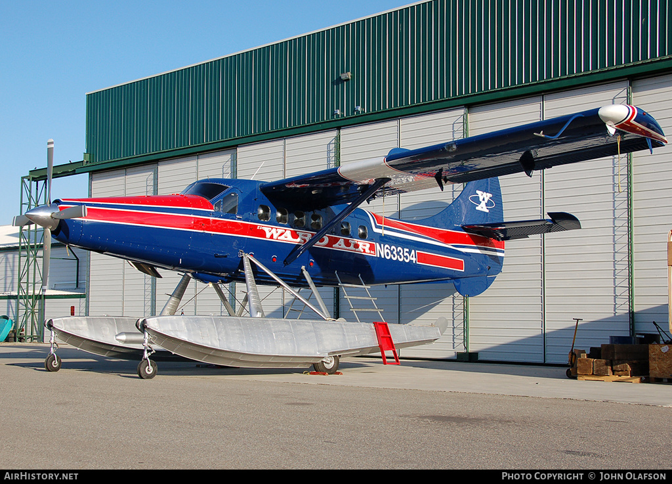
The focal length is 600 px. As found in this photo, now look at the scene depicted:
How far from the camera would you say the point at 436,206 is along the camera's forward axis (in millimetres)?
17922

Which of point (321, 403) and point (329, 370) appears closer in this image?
point (321, 403)

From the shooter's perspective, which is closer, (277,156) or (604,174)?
(604,174)

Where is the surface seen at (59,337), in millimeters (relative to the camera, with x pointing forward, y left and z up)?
(11516, 5304, -1825)

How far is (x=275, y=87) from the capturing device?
21078mm

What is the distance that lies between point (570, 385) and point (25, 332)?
23.7 meters

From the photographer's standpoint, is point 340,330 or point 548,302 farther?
point 548,302

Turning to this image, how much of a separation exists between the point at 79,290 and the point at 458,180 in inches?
839

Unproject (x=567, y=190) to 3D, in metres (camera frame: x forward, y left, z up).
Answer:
(15.86, -6.13, 1.35)

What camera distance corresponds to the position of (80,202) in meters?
9.83

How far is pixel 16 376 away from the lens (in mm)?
10344

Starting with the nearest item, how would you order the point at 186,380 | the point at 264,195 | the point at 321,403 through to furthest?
1. the point at 321,403
2. the point at 186,380
3. the point at 264,195

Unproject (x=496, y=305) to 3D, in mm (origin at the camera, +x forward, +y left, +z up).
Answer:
(16734, -4471, -1756)

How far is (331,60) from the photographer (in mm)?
19922

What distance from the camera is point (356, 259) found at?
13.5 metres

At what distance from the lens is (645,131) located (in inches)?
345

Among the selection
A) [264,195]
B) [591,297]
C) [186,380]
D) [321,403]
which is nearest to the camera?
[321,403]

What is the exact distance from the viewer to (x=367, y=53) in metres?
19.2

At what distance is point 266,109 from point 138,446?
17.9 m

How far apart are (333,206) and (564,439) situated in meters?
8.76

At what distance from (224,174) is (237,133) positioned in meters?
1.57

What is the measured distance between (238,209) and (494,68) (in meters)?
9.49

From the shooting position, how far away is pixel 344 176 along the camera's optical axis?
1159 cm
